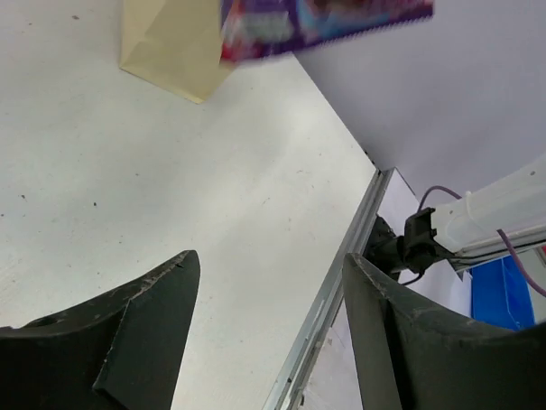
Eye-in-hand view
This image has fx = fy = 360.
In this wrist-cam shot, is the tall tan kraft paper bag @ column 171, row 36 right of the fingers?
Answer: nope
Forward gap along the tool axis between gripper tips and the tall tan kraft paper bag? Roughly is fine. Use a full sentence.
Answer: Along the gripper's pointing direction, the tall tan kraft paper bag lies ahead of the fingertips by 0.34 m.
